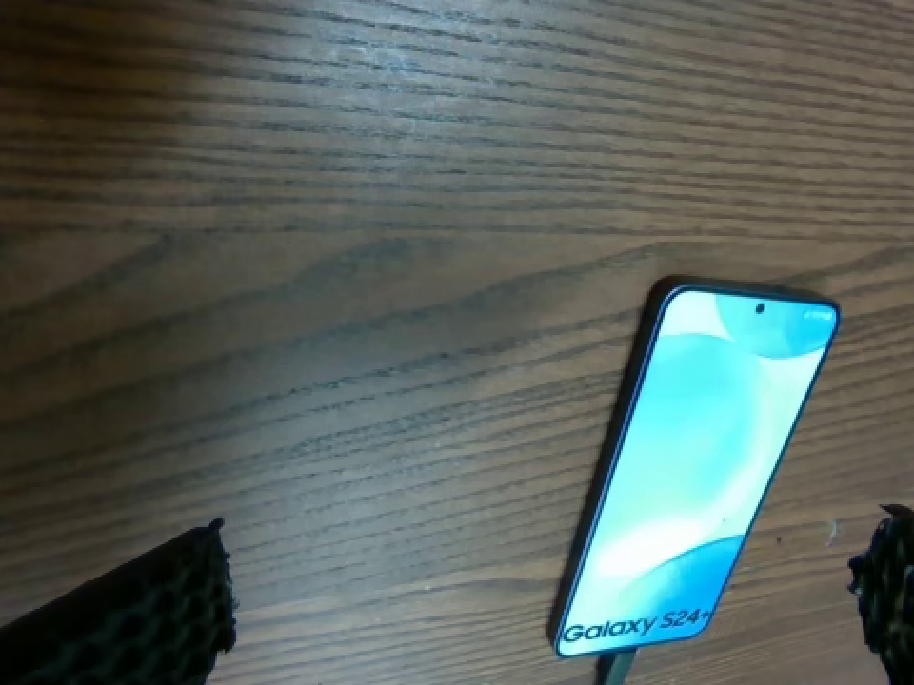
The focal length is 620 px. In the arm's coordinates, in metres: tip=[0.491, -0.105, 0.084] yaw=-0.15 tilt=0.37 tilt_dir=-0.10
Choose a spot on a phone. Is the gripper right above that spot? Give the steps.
Phone: at (732, 343)
Going straight down, the gripper lands at: (409, 336)
Offset right in the image ~ 0.104 m
Offset up in the image ~ -0.015 m
Image right, in the arm's axes = (cos(yaw), sin(yaw)) = (cos(-0.15), sin(-0.15)) = (0.989, -0.149)
Image up, in the arm's axes = (-sin(yaw), cos(yaw)) = (0.149, 0.989)
Move = offset right * image right + offset up * image up = 0.104 * (0.989, -0.149) + (-0.015) * (0.149, 0.989) = (0.101, -0.030) m
Target = tip + move = (0.491, -0.105) + (0.101, -0.030) = (0.592, -0.135) m
Distance to move = sqrt(0.101**2 + (-0.030)**2) = 0.105 m
Lined up (within 0.02 m)? 0.105 >= 0.02, so no
